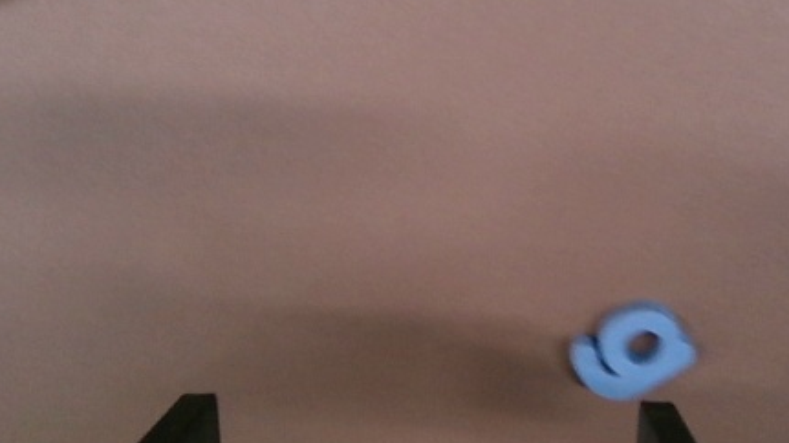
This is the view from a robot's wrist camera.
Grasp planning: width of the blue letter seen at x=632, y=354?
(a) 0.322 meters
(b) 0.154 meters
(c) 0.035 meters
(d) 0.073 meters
c

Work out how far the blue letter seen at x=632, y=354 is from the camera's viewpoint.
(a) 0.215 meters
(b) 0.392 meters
a

